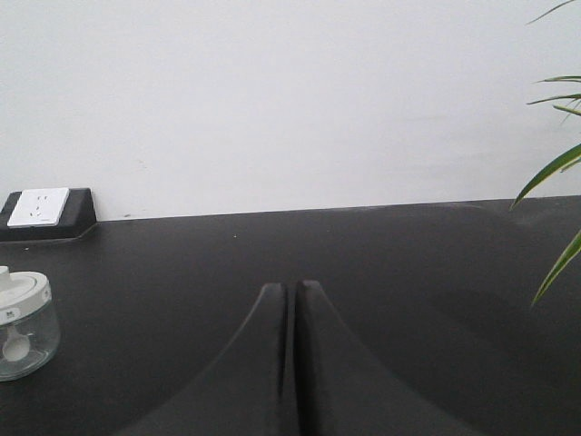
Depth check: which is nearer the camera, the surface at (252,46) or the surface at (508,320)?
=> The closer one is the surface at (508,320).
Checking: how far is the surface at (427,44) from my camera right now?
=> I'd estimate 793 millimeters.
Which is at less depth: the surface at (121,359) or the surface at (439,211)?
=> The surface at (121,359) is closer to the camera.
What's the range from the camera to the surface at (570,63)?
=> It's 817 millimeters away.
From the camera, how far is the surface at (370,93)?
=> Approximately 819 millimeters.
